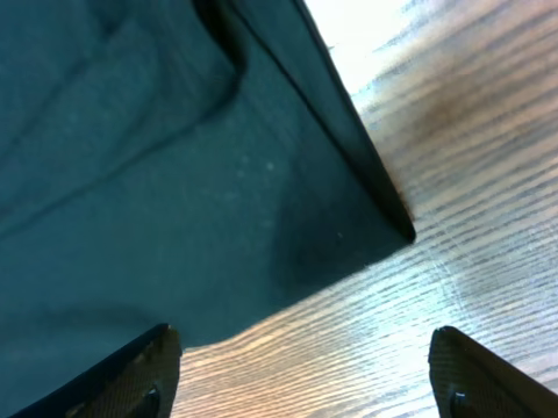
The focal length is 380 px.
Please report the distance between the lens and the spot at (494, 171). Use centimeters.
13.3
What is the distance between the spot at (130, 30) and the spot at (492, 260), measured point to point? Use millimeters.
172
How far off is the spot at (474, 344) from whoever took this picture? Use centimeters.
7.6
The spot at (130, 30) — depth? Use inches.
6.1
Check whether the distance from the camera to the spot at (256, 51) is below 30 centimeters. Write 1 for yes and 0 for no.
1
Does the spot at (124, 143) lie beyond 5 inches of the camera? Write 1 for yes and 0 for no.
1
